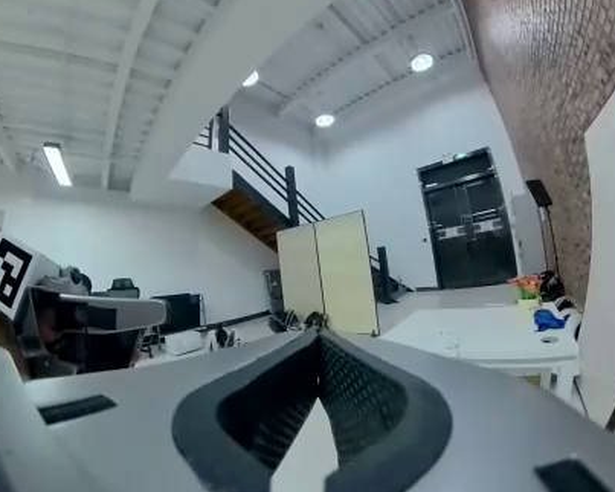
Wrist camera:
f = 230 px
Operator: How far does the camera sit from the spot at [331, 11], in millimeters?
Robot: ~3239 mm
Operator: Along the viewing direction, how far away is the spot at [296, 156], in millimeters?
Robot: ~6564 mm
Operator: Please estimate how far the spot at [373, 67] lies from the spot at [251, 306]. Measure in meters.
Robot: ~6.815 m
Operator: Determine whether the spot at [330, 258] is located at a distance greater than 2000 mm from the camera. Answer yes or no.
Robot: Yes
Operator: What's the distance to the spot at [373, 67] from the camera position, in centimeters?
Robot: ~491.4 cm
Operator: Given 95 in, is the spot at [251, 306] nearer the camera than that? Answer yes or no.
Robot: No
